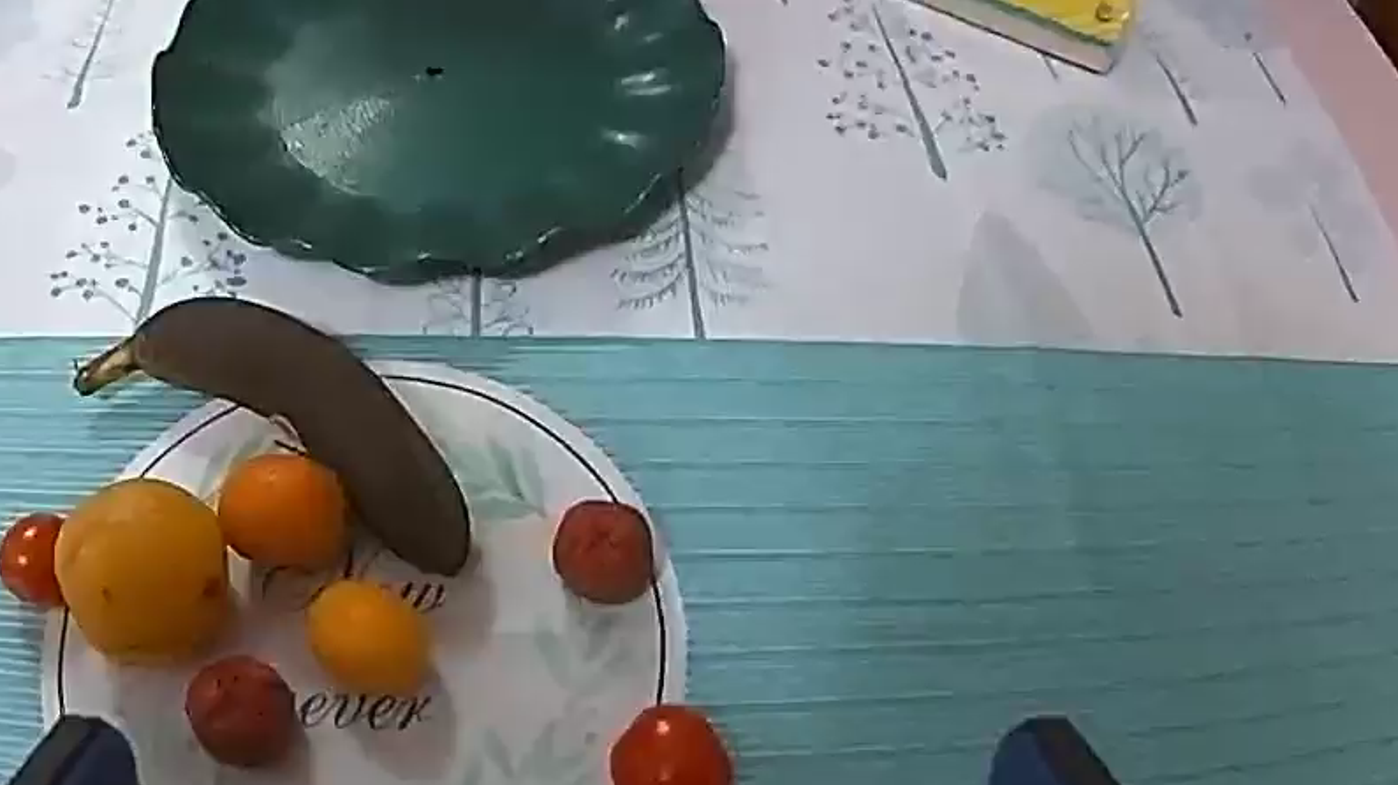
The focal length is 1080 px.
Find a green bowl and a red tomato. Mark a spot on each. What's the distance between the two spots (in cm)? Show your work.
Green bowl: at (435, 85), depth ≈ 44.7 cm
Red tomato: at (669, 768), depth ≈ 28.0 cm
Difference in the image plane ≈ 25.3 cm
Depth difference = 44.7 - 28.0 = 16.7 cm
Straight-line distance = sqrt(difference in the image plane^2 + depth difference^2) = sqrt(25.3^2 + 16.7^2) = 30.3 cm
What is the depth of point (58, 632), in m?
0.321
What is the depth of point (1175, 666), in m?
0.320
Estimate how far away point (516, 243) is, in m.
0.392
